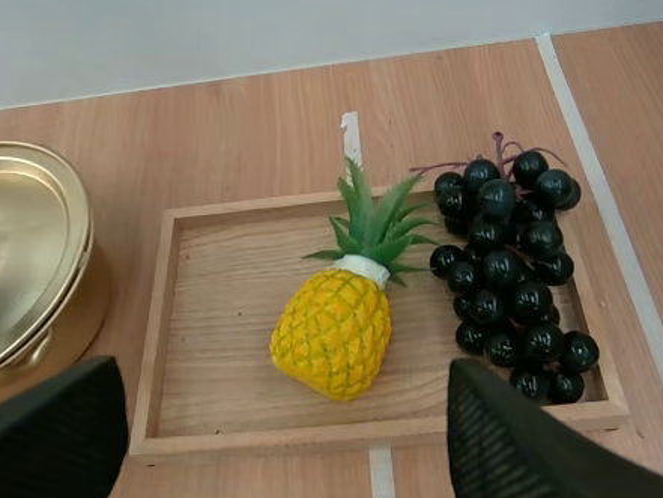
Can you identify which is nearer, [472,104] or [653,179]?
[653,179]

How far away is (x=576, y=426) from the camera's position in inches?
11.87

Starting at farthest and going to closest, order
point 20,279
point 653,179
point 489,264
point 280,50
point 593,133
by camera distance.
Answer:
1. point 280,50
2. point 593,133
3. point 653,179
4. point 20,279
5. point 489,264

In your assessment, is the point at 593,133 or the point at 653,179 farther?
the point at 593,133

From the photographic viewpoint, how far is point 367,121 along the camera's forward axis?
1.467ft

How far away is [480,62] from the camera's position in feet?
1.516

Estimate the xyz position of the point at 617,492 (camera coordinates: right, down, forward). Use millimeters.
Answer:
(32, 27, 65)

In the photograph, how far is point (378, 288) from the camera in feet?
1.041

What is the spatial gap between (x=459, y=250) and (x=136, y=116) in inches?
11.87

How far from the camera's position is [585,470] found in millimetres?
71

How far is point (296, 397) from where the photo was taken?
1.105ft

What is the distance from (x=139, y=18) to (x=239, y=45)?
0.078 m

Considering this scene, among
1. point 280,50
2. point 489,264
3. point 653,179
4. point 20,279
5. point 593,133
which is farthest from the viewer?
point 280,50

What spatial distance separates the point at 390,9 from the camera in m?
0.443

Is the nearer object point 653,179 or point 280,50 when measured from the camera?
point 653,179

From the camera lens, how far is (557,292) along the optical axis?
1.125 ft

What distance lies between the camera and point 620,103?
421 millimetres

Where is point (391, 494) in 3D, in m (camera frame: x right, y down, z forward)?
(0.032, 0.129, 0.311)

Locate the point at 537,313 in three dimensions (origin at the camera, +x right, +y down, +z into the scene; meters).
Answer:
(0.104, 0.033, 0.292)

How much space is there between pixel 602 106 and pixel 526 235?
0.176 metres

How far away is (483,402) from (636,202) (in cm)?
33.7

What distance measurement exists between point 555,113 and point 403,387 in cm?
23.9

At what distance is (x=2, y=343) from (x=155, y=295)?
3.45 inches
